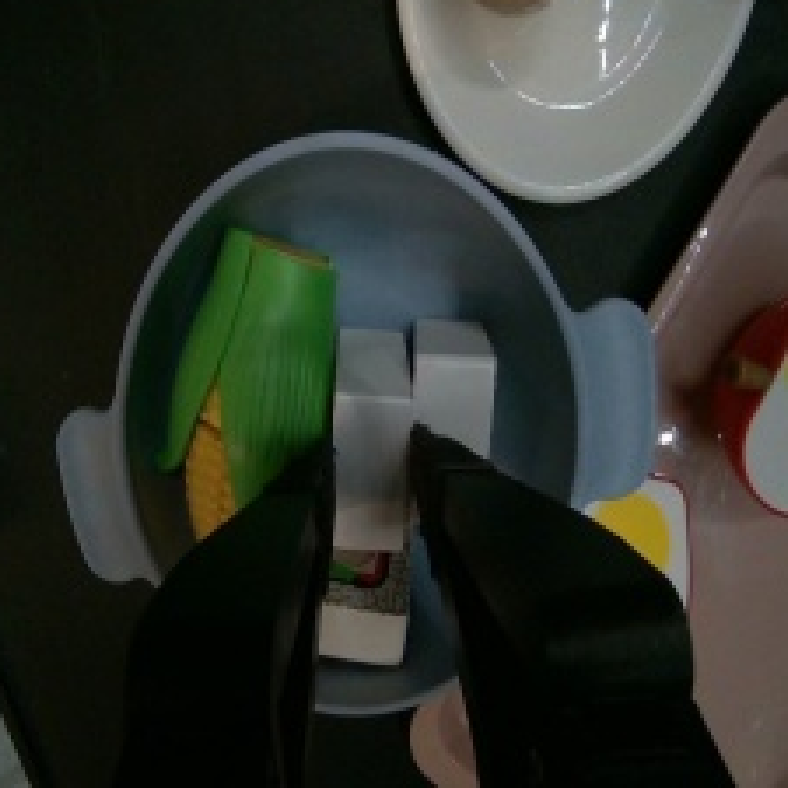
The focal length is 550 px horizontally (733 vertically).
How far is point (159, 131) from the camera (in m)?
0.187
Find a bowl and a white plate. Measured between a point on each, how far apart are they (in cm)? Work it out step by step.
Bowl: at (411, 236), depth: about 16.4 cm
White plate: at (572, 99), depth: about 16.7 cm
Difference across the image: about 6.0 cm
Depth difference = 16.7 - 16.4 = 0.3 cm
Total distance = sqrt(difference across the image^2 + depth difference^2) = sqrt(6.0^2 + 0.3^2) = 6.0 cm
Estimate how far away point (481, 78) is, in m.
0.168
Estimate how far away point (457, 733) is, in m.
0.218
